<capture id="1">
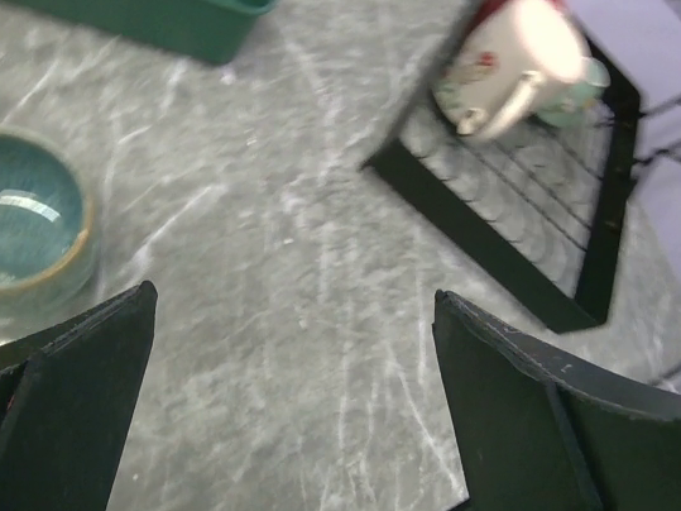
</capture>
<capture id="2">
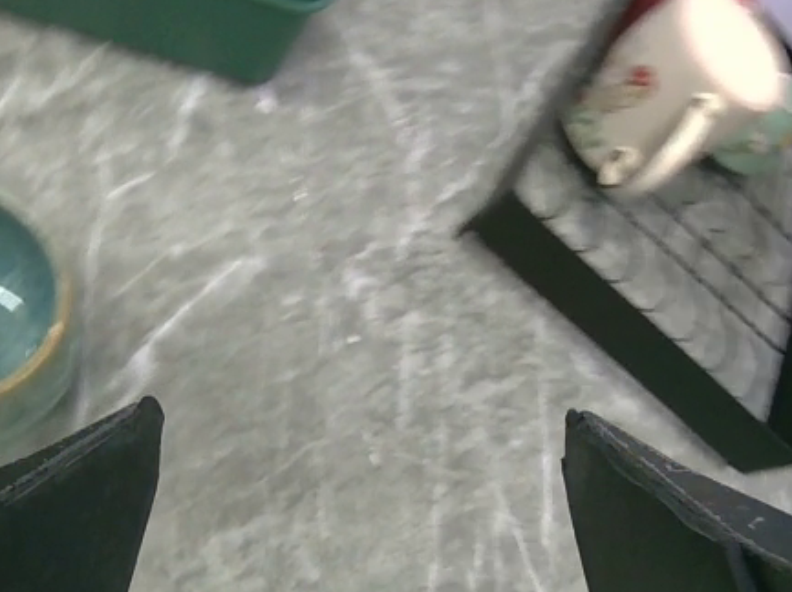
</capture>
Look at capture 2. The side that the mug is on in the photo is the right.
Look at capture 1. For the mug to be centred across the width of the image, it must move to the left.
